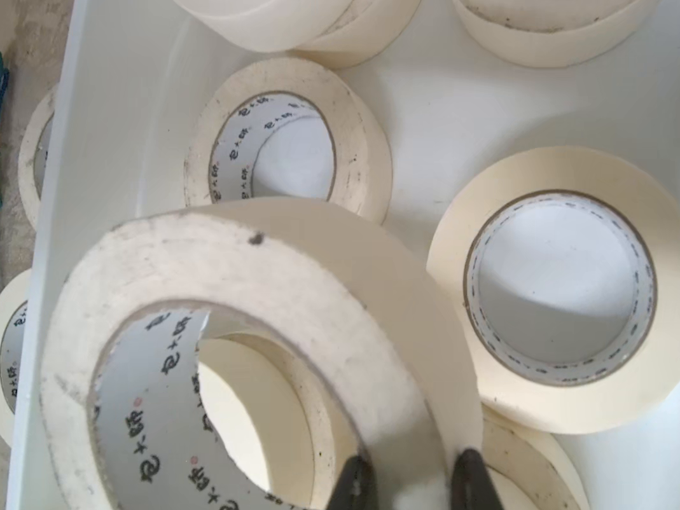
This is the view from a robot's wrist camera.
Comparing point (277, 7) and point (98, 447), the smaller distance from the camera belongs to point (98, 447).
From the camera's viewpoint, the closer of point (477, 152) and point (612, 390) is point (612, 390).
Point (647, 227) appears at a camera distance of 6 inches.
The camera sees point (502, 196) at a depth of 7 inches.
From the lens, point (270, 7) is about 8 inches away.
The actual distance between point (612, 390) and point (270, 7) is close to 9 inches.
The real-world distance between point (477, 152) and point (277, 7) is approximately 5 inches.
